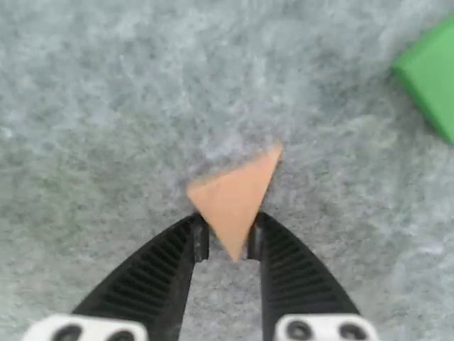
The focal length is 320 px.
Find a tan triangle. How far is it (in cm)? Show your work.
Location: (228, 200)
Endpoints: (203, 181), (260, 204)
Apparent span = sqrt((260 - 203)^2 + (204 - 181)^2) = 61 px
True span ≈ 2.1 cm
Depth = focal length * true span / apparent span = 320 * 2.1 / 61 = 11.0 cm
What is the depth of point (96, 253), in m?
0.13
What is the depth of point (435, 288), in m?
0.14
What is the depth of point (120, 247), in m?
0.13
